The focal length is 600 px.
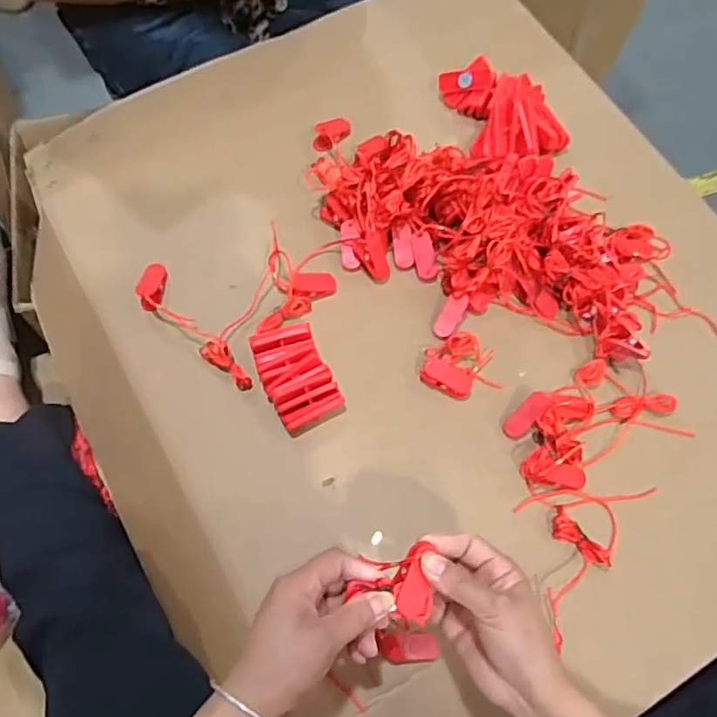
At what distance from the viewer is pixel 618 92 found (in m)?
1.796

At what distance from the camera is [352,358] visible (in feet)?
1.966

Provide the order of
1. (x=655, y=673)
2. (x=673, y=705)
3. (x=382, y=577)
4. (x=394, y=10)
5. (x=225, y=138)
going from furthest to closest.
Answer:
(x=394, y=10)
(x=225, y=138)
(x=655, y=673)
(x=673, y=705)
(x=382, y=577)

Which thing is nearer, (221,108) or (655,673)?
(655,673)

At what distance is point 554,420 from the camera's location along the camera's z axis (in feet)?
1.773

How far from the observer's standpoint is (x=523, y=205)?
623mm

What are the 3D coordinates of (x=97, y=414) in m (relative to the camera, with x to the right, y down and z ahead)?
(-0.270, 0.061, 0.625)

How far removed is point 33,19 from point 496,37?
128.4 cm

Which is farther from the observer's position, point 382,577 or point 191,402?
point 191,402

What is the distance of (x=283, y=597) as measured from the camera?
0.361 m

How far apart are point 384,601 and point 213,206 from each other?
461 mm

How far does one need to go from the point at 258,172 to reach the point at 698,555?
61.8 cm

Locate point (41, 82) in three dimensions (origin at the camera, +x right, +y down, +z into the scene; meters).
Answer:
(-0.699, -0.599, 1.427)

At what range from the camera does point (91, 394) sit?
62.5cm

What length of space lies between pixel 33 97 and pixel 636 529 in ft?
4.780

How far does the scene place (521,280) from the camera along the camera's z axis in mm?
615

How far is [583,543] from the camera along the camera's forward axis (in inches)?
20.18

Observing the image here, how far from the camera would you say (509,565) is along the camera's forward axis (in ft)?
1.332

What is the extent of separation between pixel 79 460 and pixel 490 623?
0.515 metres

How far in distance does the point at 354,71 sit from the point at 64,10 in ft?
1.439

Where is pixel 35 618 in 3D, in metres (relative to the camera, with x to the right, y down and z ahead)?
(-0.285, 0.230, 0.510)

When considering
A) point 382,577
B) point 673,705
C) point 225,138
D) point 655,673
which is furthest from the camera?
point 225,138

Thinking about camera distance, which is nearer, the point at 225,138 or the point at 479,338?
the point at 479,338
